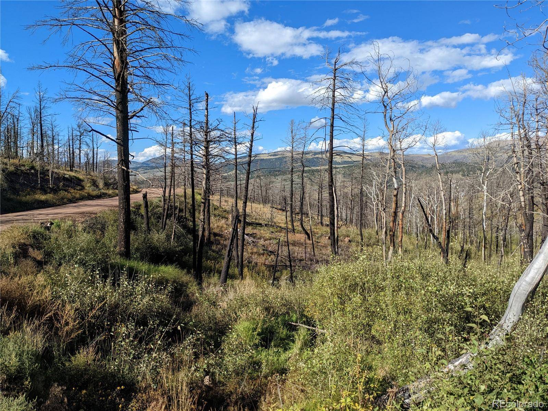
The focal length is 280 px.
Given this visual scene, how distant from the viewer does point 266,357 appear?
628 cm

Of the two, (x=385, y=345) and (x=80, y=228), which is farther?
(x=80, y=228)

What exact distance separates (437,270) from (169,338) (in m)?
6.78

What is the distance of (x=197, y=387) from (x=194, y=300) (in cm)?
414

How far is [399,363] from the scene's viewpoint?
5.01 meters

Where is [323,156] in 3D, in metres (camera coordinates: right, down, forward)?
(2.87, -2.89, 16.55)

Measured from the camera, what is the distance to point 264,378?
5512 millimetres

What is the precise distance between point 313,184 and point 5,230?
3746 centimetres

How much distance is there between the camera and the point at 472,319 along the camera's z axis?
5633 mm

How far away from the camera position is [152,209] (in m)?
23.4

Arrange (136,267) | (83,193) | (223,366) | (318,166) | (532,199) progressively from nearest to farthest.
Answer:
(223,366) < (136,267) < (532,199) < (83,193) < (318,166)

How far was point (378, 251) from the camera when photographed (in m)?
8.84

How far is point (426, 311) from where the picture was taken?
5.61 m

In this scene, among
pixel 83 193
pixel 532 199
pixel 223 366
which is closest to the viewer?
pixel 223 366

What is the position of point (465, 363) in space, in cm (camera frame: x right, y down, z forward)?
(281, 231, 415)

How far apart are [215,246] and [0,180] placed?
14637 millimetres

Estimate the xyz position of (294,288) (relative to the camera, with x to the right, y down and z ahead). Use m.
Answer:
(0.82, 3.42, 11.62)

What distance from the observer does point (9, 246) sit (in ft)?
22.7

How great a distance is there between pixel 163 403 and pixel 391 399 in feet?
10.6

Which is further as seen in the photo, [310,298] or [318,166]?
[318,166]

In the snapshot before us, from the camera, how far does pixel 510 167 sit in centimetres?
977

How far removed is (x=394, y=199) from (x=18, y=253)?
1362 centimetres
